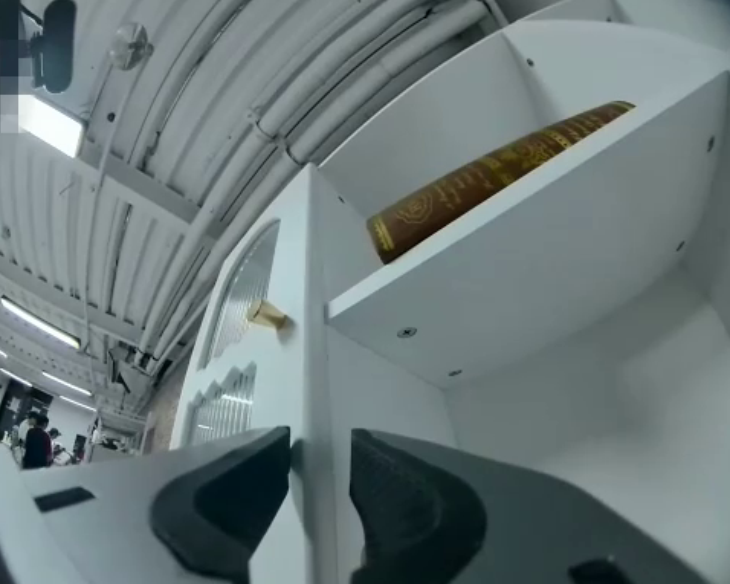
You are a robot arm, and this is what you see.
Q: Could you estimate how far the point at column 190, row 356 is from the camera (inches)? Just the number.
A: 63.2
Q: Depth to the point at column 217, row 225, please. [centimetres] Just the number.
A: 126.4
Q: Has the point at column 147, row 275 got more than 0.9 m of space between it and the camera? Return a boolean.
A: True
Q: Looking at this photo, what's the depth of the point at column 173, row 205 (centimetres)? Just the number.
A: 107.5
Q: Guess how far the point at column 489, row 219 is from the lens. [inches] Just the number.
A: 4.5
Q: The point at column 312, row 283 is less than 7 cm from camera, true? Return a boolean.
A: False
